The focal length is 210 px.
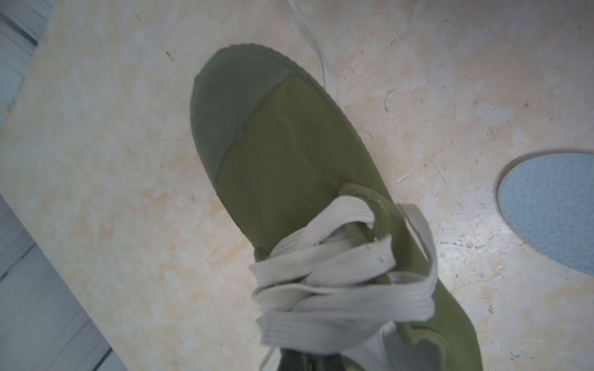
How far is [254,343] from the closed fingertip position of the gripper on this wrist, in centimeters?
22.9

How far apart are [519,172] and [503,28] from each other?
104 millimetres

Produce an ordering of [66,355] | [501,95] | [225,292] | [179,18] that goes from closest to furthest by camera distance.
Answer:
[501,95]
[179,18]
[225,292]
[66,355]

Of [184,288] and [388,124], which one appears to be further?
[184,288]

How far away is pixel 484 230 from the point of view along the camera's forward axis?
0.183 metres

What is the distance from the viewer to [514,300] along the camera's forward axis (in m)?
0.186

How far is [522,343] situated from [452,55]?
9.83 inches

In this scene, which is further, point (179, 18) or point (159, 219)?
point (159, 219)

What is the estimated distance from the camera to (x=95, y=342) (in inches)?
15.18

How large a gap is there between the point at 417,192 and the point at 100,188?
407 millimetres

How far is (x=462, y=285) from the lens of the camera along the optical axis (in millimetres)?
195

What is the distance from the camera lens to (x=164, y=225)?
276 millimetres

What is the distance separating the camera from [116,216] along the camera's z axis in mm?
295

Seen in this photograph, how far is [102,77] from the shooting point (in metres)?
0.258

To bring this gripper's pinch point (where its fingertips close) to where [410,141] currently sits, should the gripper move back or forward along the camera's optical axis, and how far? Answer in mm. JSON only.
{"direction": "forward", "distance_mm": 90}

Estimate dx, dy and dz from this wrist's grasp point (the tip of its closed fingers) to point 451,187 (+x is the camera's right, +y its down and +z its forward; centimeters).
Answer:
(13.0, -5.8, 8.9)

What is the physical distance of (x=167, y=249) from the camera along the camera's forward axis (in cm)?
28.2

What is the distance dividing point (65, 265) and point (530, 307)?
0.621 m

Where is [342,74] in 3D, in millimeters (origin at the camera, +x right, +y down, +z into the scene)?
(36, -104, 190)

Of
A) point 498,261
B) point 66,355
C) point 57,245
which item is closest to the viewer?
point 498,261

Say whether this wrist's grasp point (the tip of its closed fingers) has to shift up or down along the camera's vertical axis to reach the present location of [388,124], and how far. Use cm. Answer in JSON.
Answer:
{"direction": "up", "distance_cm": 11.1}

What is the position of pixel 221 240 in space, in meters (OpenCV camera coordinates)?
(-0.101, 0.052, 0.256)

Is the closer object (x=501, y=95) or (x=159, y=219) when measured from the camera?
(x=501, y=95)

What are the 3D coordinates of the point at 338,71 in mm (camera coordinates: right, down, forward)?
(32, -107, 190)

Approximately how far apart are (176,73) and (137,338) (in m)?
0.377

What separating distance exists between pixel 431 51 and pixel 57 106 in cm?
45.8

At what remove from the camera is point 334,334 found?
0.068m
